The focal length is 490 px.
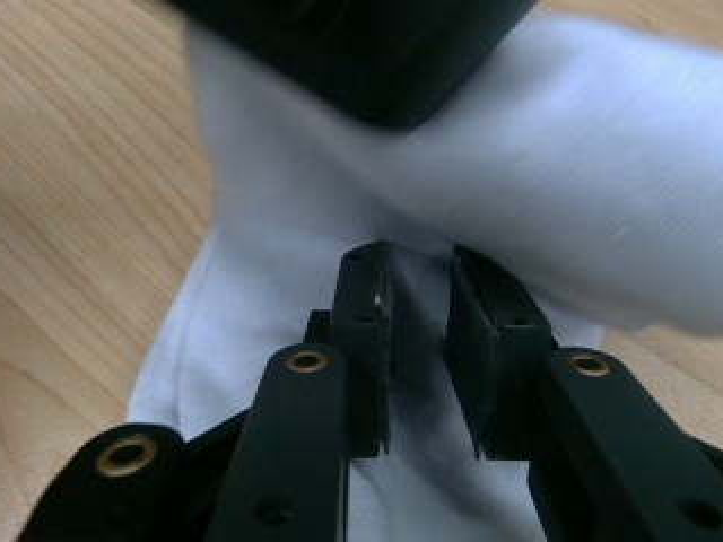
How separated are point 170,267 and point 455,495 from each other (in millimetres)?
90

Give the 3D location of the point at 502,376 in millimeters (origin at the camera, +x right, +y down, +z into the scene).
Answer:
(21, 15, 71)

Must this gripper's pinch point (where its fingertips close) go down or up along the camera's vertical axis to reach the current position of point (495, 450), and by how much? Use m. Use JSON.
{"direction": "down", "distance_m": 0.021}

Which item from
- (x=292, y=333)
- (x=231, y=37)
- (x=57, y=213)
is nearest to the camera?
(x=231, y=37)

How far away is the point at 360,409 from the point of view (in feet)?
0.24

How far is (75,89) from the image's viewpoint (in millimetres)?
161

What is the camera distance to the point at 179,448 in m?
0.06

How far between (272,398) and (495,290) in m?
0.04

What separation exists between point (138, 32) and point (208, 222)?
3.42 inches

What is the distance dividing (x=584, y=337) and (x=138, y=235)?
4.54 inches

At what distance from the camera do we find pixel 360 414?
7.5 cm

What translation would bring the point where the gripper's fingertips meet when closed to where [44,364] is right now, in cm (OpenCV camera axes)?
(-8.9, 1.6, 0.7)

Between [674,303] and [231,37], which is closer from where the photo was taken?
[231,37]

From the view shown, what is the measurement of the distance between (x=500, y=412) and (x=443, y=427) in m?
0.02

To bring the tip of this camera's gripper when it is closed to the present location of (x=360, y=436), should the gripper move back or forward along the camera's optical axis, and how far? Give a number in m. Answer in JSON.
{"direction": "back", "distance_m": 0.037}

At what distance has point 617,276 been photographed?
71 millimetres

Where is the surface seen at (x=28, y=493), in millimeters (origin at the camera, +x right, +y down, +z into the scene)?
(-71, 48, 107)

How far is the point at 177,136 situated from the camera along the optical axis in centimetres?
15.1

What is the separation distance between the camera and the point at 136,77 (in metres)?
0.16

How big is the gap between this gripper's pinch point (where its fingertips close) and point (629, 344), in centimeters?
5.6

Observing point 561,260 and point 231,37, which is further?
point 561,260

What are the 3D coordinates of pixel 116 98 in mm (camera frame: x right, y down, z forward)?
(-78, -55, 159)

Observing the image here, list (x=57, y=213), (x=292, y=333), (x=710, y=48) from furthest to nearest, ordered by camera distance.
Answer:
(x=710, y=48)
(x=57, y=213)
(x=292, y=333)

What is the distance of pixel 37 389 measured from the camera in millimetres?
117

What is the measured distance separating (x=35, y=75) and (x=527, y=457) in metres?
0.18

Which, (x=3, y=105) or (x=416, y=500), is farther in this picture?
(x=3, y=105)

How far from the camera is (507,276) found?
0.08 meters
